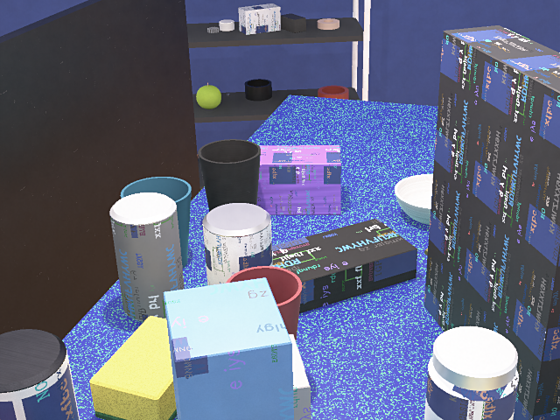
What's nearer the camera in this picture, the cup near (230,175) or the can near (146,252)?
the can
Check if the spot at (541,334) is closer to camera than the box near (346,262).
yes
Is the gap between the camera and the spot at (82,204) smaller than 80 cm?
no
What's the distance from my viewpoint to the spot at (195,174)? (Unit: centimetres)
158 cm
